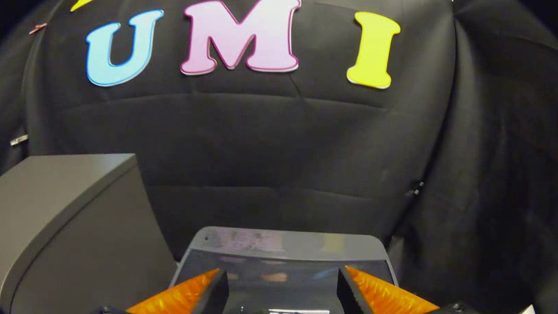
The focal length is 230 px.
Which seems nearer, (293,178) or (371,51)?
(371,51)

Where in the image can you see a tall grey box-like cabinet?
(66, 239)

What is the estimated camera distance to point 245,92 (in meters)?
0.647

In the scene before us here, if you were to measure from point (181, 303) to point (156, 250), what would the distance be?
273mm

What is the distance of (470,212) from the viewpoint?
1.892 ft

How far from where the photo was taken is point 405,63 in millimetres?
625

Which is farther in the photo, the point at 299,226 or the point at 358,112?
the point at 299,226

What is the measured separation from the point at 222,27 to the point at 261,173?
0.565 meters

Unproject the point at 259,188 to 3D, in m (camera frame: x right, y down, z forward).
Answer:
(-0.069, 0.129, 0.796)

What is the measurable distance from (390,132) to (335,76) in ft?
0.976

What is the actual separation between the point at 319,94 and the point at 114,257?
67.4 cm

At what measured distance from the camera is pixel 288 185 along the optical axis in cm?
79.8

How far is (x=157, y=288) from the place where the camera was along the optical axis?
0.892 ft

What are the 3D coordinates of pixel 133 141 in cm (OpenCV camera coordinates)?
(-50.3, -8.1, 66.9)

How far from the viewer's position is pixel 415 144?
0.764 m

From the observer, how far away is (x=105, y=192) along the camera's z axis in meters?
0.206

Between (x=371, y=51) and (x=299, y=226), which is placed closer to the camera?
(x=371, y=51)

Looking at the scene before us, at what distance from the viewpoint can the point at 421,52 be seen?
606 mm

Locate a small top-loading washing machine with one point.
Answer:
[286,243]
